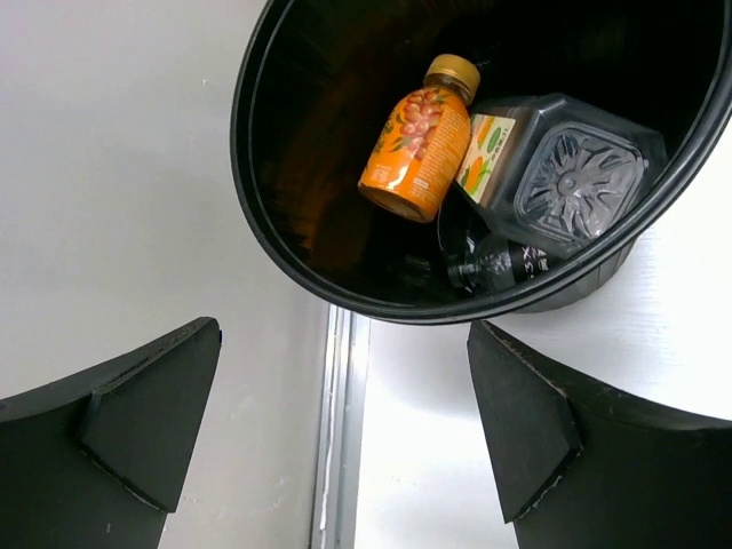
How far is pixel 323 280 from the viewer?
0.219 m

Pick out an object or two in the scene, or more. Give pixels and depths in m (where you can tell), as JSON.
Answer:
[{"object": "black-capped bottle", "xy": [492, 265]}, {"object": "orange-filled bottle", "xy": [418, 143], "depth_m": 0.310}, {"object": "square bottle", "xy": [572, 172], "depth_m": 0.235}]

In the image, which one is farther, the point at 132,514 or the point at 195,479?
the point at 195,479

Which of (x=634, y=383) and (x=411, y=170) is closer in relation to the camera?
(x=411, y=170)

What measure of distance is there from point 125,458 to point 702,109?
0.194 m

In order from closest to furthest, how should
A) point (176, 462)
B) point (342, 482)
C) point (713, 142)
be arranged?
point (176, 462) → point (713, 142) → point (342, 482)

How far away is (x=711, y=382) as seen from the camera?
340mm

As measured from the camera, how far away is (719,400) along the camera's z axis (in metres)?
0.336

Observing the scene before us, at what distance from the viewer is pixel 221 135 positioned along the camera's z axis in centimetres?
42.4

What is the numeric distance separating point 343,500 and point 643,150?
17.48 inches

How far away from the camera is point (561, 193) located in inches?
9.39

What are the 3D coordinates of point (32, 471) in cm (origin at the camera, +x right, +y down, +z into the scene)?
(-5.0, 3.0, 6.8)

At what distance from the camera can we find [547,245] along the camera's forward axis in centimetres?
24.8

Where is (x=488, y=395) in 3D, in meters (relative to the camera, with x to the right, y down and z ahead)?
(0.037, 0.032, 0.125)

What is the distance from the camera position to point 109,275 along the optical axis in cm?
33.0

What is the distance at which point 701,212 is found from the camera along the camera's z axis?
360 mm

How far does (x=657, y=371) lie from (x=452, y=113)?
26.2cm

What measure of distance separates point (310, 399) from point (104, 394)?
479 mm
